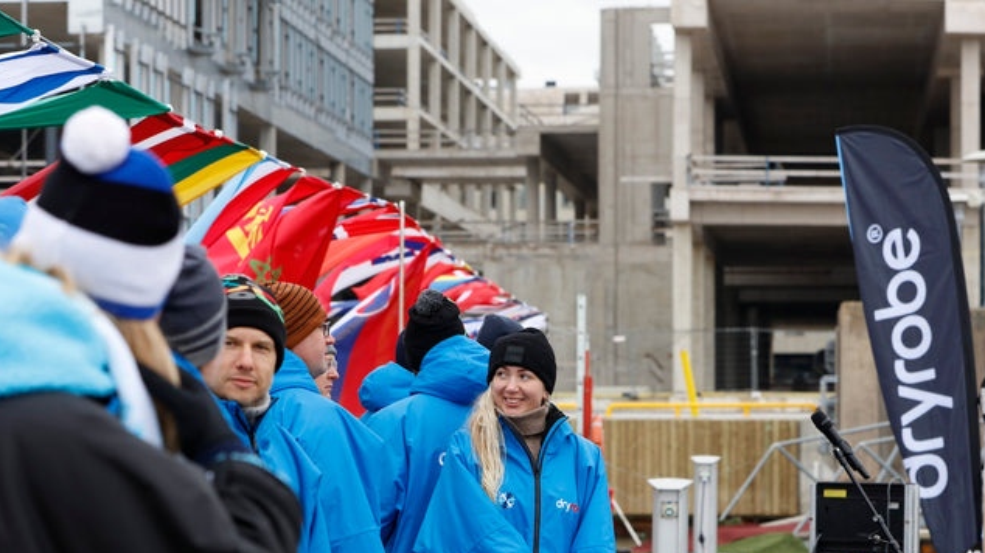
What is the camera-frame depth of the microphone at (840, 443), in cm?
606.2
